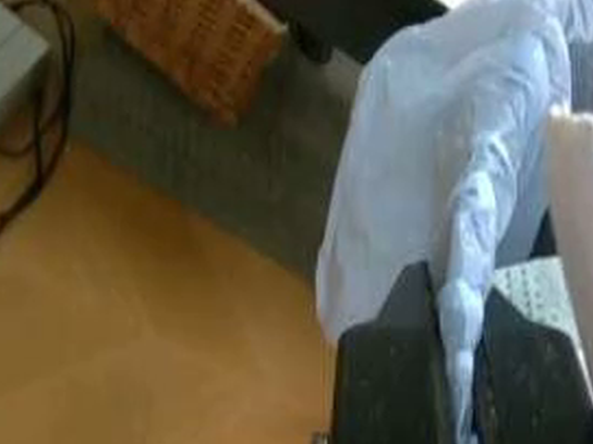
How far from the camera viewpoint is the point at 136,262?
107.4 cm

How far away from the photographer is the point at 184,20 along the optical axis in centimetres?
104.1

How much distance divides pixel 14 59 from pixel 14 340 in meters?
0.329

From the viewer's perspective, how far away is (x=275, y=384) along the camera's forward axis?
1.067 metres

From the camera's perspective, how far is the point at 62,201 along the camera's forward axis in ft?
3.517

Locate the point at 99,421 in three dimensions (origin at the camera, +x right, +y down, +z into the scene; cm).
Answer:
(-25.1, 19.4, 93.2)

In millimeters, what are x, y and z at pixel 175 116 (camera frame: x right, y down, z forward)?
(-178, -118, 1112)

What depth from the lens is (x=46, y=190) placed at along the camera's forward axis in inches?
42.11

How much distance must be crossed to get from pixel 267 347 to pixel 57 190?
0.348 m

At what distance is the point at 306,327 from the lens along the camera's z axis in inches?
44.89

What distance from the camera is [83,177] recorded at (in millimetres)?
1108

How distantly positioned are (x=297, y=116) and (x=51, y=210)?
0.405m

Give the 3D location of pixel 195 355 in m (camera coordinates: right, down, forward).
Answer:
(-0.143, 0.146, 1.036)

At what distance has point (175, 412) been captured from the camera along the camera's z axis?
0.980 m

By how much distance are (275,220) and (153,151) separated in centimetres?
20.2

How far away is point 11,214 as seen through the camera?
102.7 centimetres
